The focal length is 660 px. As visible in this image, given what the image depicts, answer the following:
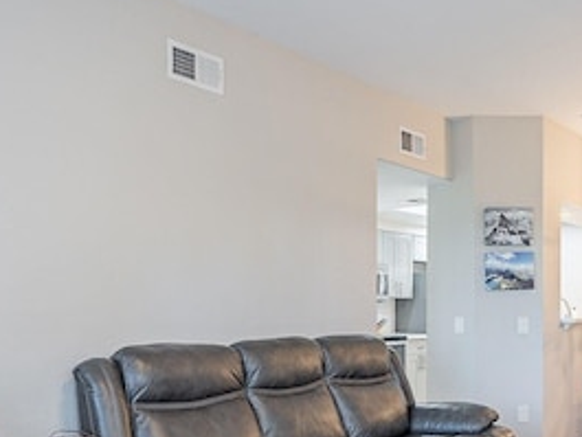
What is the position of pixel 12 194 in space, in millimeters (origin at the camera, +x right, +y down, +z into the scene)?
(-1122, -86, 2682)

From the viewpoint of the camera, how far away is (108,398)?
259cm

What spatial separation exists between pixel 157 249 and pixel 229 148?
0.73 m

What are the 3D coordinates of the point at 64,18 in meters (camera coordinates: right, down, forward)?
(-0.97, -0.84, 2.95)

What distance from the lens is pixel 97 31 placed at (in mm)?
3068

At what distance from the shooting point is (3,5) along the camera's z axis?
109 inches

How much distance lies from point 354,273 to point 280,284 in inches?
27.9

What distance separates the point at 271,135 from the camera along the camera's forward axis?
3826 millimetres

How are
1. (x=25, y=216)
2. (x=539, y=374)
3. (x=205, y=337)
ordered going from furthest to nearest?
(x=539, y=374), (x=205, y=337), (x=25, y=216)

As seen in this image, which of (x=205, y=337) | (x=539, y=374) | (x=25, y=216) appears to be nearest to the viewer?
(x=25, y=216)

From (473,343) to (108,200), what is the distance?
10.4 ft

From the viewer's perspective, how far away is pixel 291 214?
12.8 ft

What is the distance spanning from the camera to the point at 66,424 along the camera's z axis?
8.96ft

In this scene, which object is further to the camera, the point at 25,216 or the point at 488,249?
the point at 488,249

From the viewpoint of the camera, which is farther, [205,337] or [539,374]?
[539,374]

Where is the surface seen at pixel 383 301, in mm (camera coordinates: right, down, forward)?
(1075, 998, 7622)

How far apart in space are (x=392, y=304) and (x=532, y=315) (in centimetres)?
295

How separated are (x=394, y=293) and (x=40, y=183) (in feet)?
17.6

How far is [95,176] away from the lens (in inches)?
117

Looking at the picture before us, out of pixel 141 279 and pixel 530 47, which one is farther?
pixel 530 47

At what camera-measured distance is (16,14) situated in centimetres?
279

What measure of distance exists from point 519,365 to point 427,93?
7.02ft

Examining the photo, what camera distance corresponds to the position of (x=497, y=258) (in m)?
5.01
